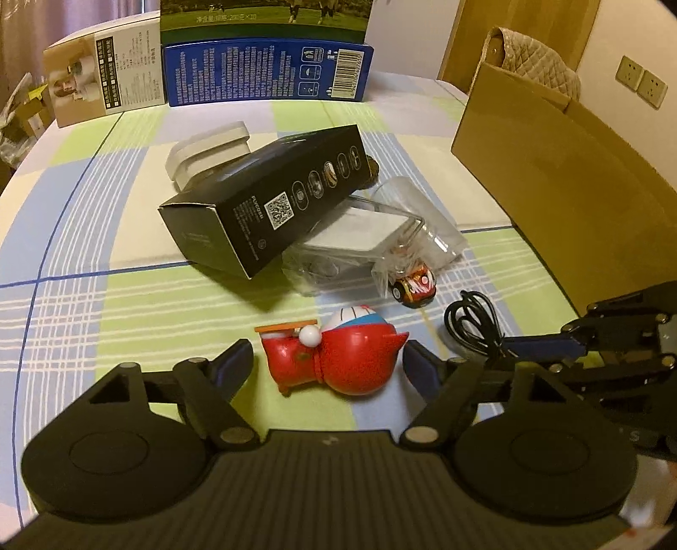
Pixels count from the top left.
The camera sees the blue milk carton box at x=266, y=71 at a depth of 13.9 in.
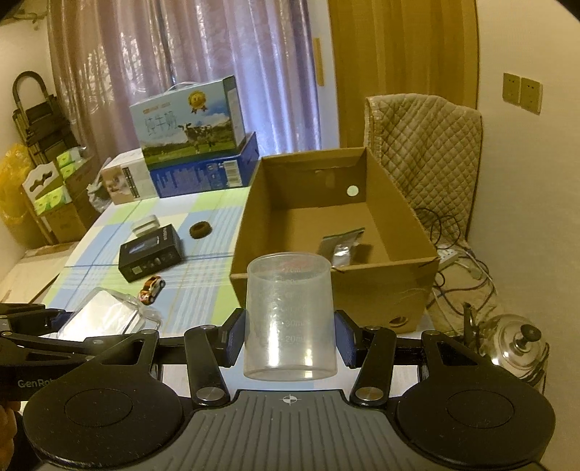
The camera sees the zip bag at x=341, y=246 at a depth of 15.1 in.
